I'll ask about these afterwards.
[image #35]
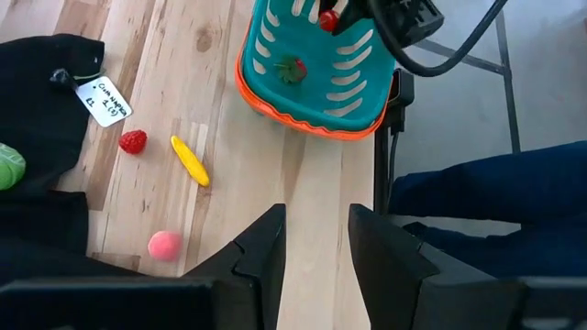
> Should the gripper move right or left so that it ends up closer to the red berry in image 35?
Left.
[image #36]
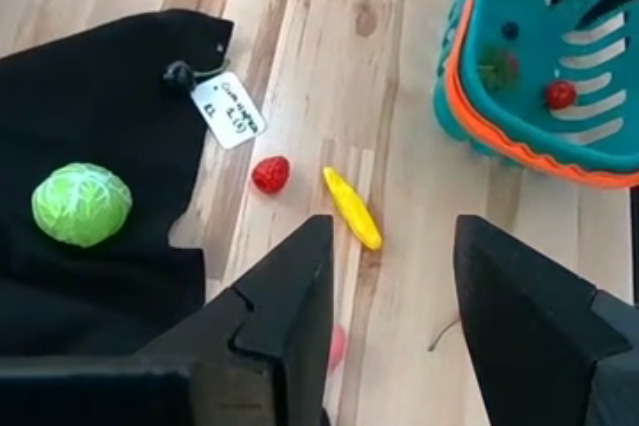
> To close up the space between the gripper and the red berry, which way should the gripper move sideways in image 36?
Right.
